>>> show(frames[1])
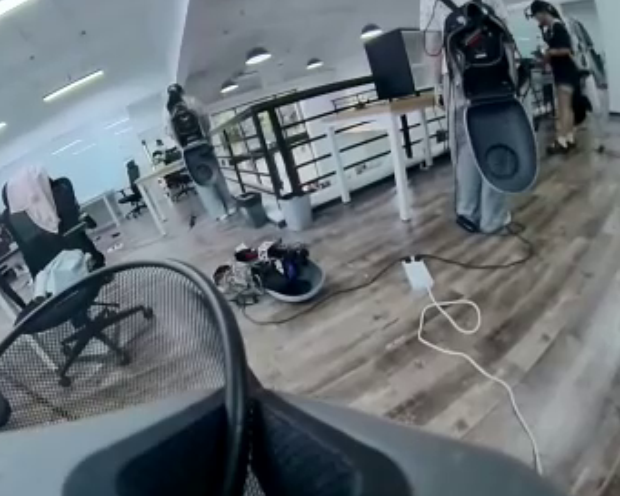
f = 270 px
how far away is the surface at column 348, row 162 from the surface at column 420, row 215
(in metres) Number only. 0.98
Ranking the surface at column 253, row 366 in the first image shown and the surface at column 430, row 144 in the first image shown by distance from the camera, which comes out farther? surface at column 430, row 144 in the first image shown
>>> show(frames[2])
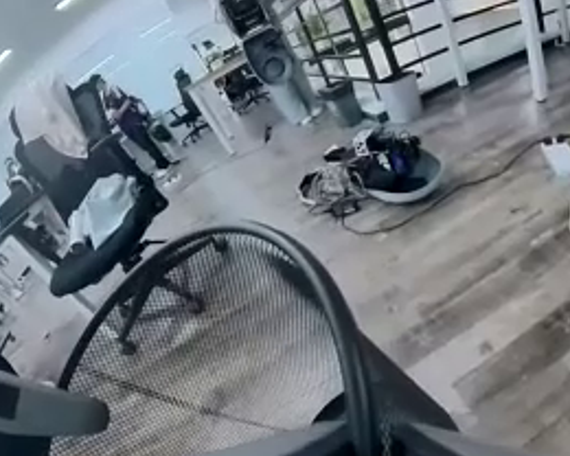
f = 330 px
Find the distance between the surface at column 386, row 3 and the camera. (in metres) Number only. 1.91
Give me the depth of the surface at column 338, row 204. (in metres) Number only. 1.42
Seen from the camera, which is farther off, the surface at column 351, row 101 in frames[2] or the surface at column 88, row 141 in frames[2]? surface at column 351, row 101 in frames[2]
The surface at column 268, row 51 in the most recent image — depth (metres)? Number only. 2.67
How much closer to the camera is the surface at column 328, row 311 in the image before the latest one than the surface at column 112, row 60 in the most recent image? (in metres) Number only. 4.01
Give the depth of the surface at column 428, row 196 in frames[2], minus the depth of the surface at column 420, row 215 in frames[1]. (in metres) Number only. -0.75
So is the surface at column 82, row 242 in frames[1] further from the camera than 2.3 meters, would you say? nope
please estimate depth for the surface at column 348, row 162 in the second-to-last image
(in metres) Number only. 2.62
